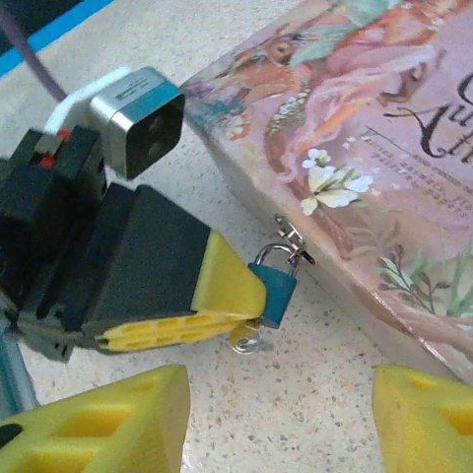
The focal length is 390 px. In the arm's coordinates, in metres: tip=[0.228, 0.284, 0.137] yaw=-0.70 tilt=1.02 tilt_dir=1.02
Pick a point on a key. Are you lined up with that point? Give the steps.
Key: pixel (246, 342)
Where the gripper would land if it went straight down: (338, 430)
Error right in the image ≈ -0.034 m
Error up in the image ≈ 0.034 m
Image right, in the arm's axes = (cos(yaw), sin(yaw)) = (cos(-0.70), sin(-0.70)) = (0.765, -0.644)
Image up, in the arm's axes = (-sin(yaw), cos(yaw)) = (0.644, 0.765)
Move = error right * image right + error up * image up = -0.034 * (0.765, -0.644) + 0.034 * (0.644, 0.765) = (-0.004, 0.048) m
Goal = tip + move = (0.228, 0.284) + (-0.004, 0.048) = (0.224, 0.332) m
Length of the move = sqrt((-0.004)^2 + 0.048^2) = 0.048 m
Lined up (within 0.02 m)? 0.048 >= 0.02, so no
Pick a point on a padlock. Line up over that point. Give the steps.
Padlock: pixel (275, 288)
Where the gripper would land if it went straight down: (338, 430)
Error right in the image ≈ -0.017 m
Error up in the image ≈ 0.054 m
Image right, in the arm's axes = (cos(yaw), sin(yaw)) = (cos(-0.70), sin(-0.70)) = (0.765, -0.644)
Image up, in the arm's axes = (-sin(yaw), cos(yaw)) = (0.644, 0.765)
Move = error right * image right + error up * image up = -0.017 * (0.765, -0.644) + 0.054 * (0.644, 0.765) = (0.022, 0.052) m
Goal = tip + move = (0.228, 0.284) + (0.022, 0.052) = (0.250, 0.336) m
Length of the move = sqrt(0.022^2 + 0.052^2) = 0.056 m
Lined up to begin with (within 0.02 m)? 0.056 >= 0.02, so no
